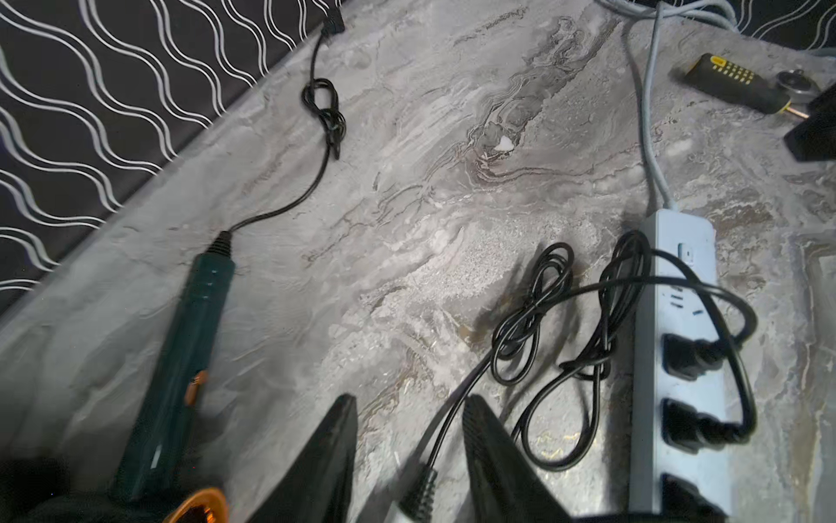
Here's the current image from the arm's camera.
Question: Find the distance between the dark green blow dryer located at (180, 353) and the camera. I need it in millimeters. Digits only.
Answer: 224

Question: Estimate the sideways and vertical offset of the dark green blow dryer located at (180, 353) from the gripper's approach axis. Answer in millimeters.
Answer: left 177; down 82

